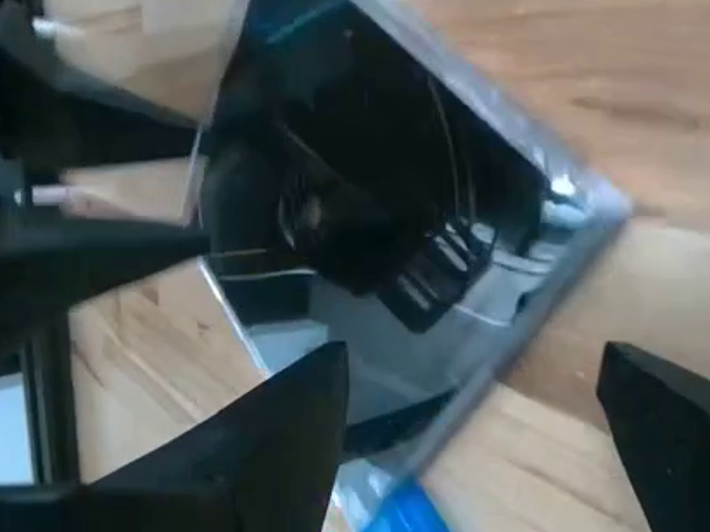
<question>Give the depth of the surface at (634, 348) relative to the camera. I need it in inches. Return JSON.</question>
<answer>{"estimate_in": 3.7}</answer>
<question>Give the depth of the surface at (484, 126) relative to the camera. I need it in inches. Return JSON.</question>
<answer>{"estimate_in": 4.9}</answer>
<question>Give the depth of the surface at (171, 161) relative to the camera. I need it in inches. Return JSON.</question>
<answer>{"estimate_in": 9.2}</answer>
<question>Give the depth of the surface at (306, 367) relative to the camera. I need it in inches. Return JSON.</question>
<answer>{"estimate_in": 3.6}</answer>
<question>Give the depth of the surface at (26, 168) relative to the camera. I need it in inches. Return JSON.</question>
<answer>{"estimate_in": 8.7}</answer>
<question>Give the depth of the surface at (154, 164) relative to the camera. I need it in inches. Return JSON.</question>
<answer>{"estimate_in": 9.2}</answer>
